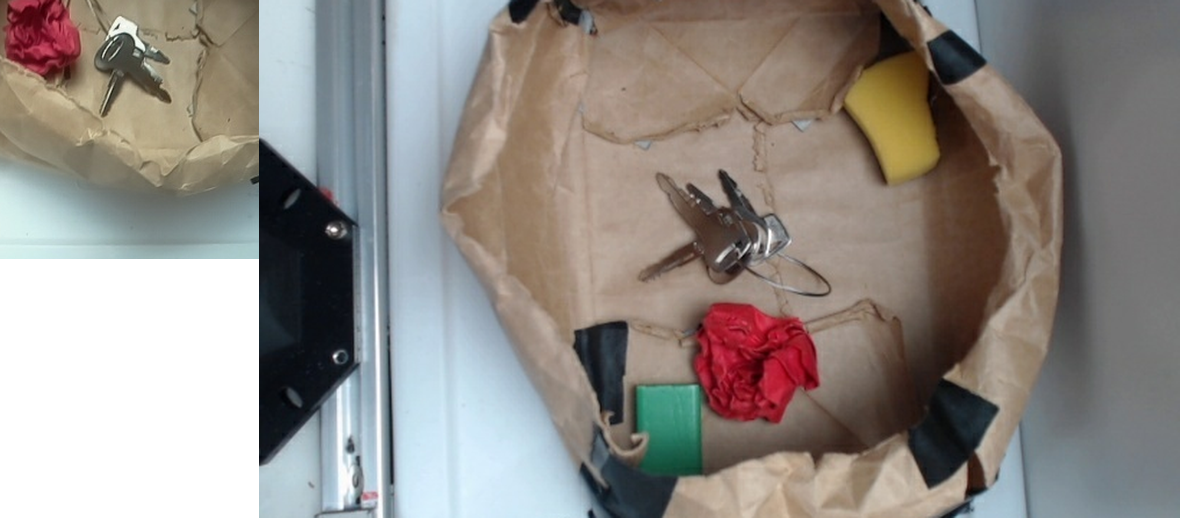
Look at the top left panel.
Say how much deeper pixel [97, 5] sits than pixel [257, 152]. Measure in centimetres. 13.2
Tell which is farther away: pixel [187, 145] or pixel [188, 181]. pixel [187, 145]
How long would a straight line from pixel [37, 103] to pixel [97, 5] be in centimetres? 17.6
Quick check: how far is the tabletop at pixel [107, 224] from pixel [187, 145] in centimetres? 8.4
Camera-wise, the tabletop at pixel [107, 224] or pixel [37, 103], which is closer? pixel [37, 103]
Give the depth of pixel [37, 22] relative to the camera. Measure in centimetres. 25.5
